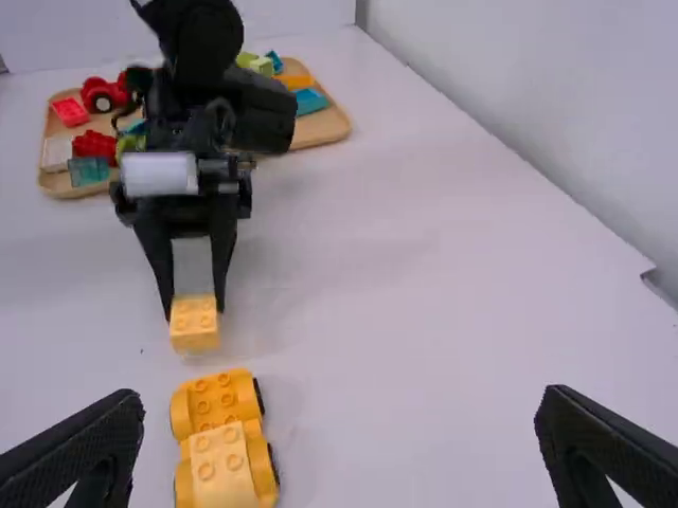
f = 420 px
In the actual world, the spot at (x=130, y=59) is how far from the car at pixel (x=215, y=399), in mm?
Around 688 mm.
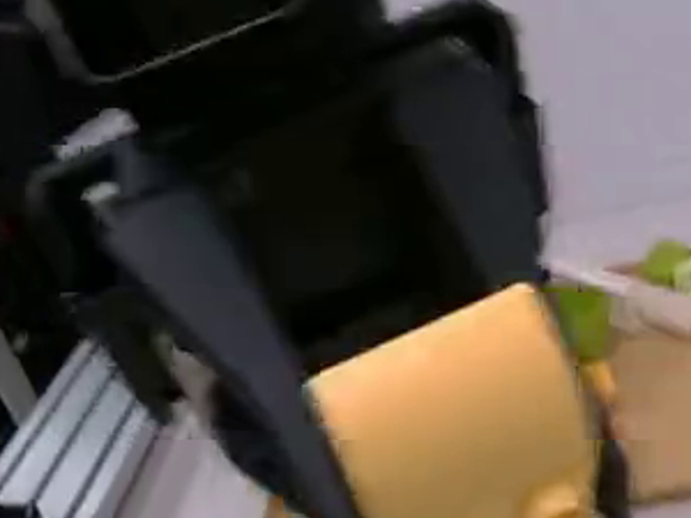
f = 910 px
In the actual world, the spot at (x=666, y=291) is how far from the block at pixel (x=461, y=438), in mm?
Around 581 mm.
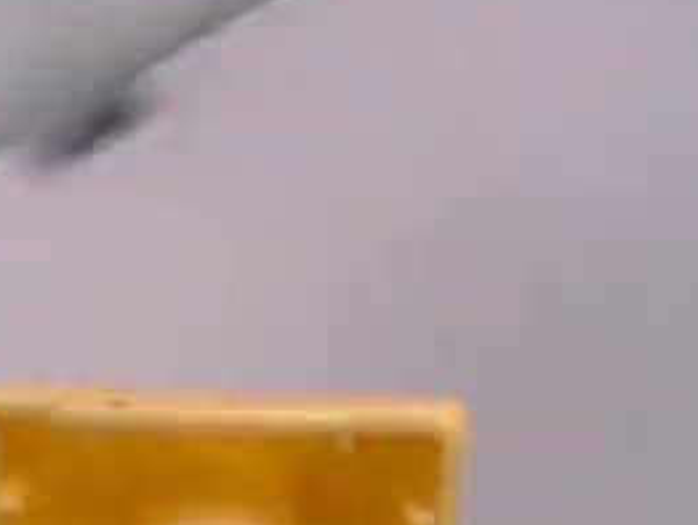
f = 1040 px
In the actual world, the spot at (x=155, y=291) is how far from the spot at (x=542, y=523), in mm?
Around 185 mm.
